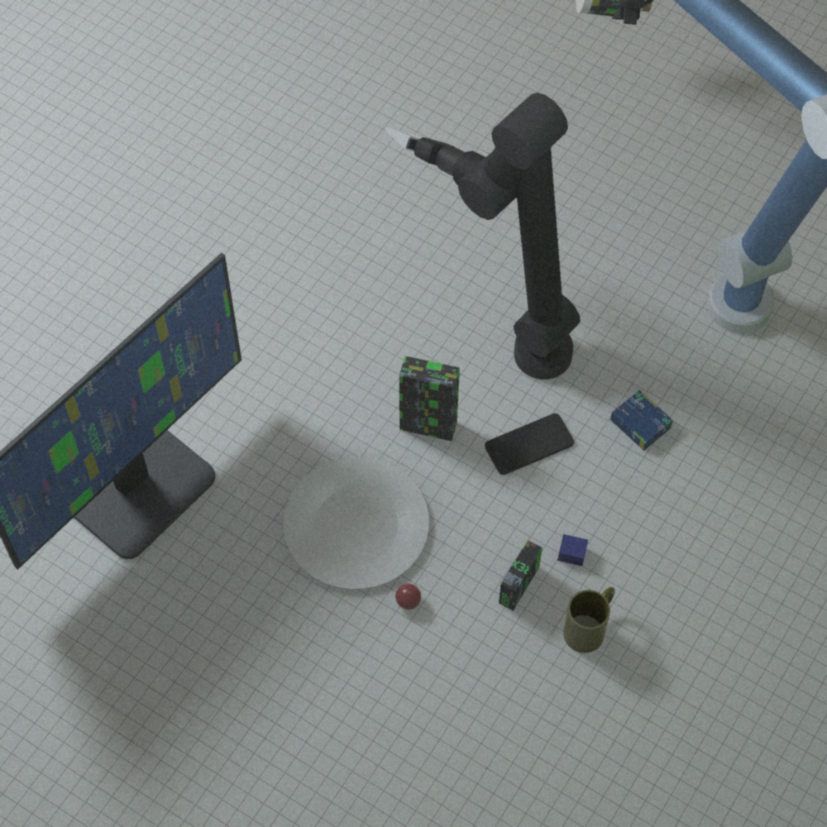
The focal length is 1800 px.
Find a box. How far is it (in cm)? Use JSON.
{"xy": [641, 420], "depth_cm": 307.5}
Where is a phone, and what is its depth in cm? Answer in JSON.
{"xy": [528, 443], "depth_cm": 307.6}
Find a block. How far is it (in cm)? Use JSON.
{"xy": [572, 550], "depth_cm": 295.3}
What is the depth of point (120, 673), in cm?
288.2
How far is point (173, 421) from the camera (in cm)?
297.0
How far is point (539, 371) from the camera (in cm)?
312.0
